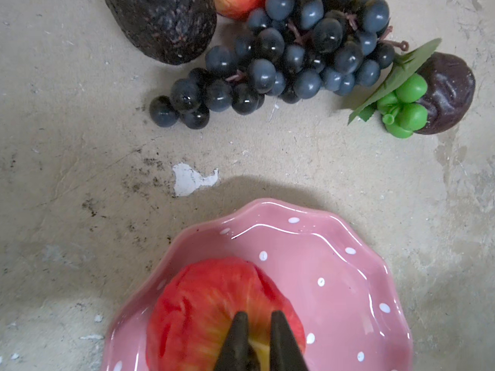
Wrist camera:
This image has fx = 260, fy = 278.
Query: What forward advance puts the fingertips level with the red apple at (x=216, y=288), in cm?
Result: Around 1.0 cm forward.
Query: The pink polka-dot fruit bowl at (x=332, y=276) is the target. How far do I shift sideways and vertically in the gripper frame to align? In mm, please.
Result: In the gripper frame, pointing the fingers straight at the pink polka-dot fruit bowl at (x=332, y=276) calls for a shift of 53 mm to the right and 50 mm down.
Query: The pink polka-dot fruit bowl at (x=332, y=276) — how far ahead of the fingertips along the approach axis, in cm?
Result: The pink polka-dot fruit bowl at (x=332, y=276) is 7.3 cm ahead.
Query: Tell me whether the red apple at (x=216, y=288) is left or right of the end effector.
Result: Left, I think.
